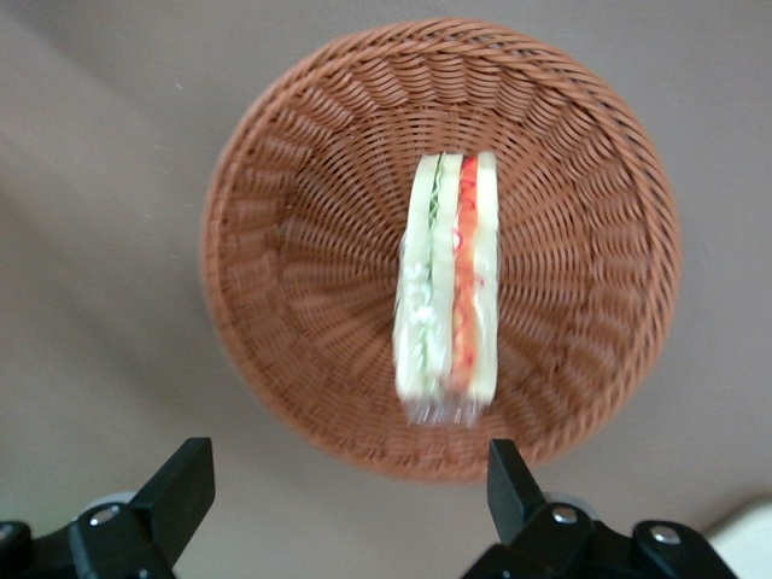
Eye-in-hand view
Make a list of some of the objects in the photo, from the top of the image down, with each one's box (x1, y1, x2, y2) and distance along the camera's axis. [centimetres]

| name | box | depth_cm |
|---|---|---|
| brown wicker basket | [204, 19, 680, 481] | 33.4 |
| wrapped sandwich | [393, 153, 498, 425] | 23.4 |

